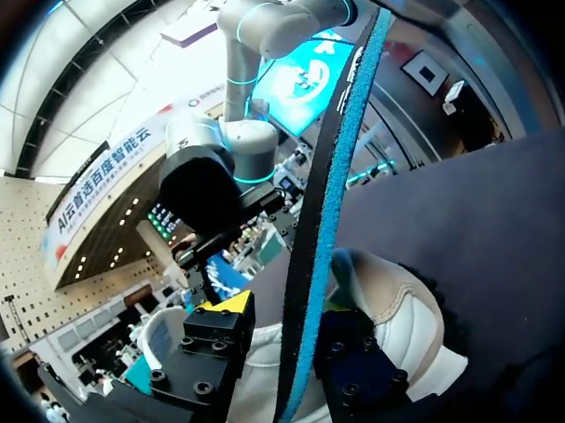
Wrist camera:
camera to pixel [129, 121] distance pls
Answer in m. 4.47
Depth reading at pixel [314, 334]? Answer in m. 0.06
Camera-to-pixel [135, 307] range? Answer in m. 4.87
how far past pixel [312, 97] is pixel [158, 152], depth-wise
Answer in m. 4.18
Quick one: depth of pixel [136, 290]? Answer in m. 5.50
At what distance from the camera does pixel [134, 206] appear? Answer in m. 5.76
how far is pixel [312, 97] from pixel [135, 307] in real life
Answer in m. 7.67
